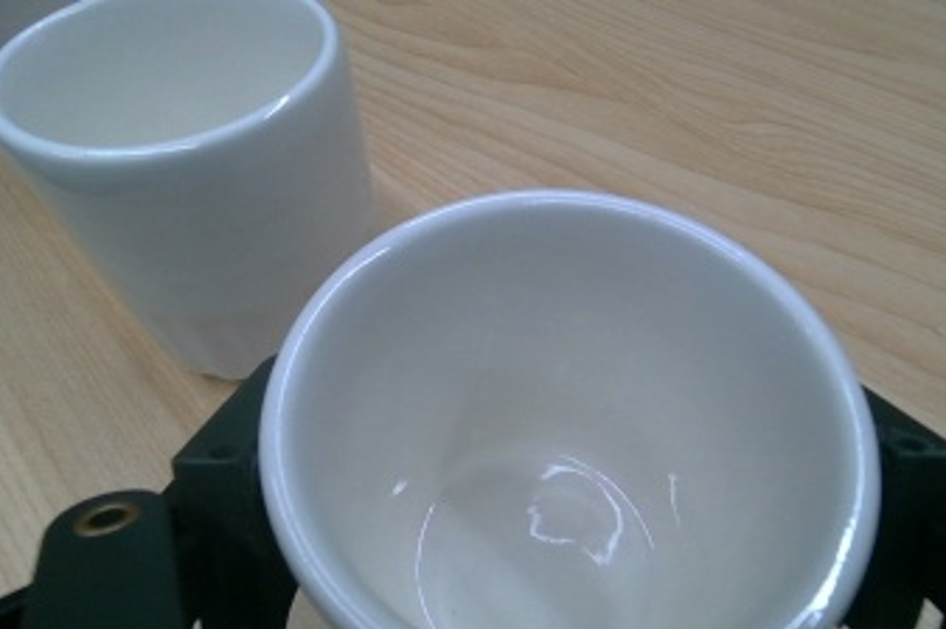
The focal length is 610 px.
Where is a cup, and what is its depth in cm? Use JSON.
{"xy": [565, 433], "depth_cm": 10.6}
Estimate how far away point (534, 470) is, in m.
0.11
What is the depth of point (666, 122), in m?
0.21
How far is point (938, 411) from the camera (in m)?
0.14
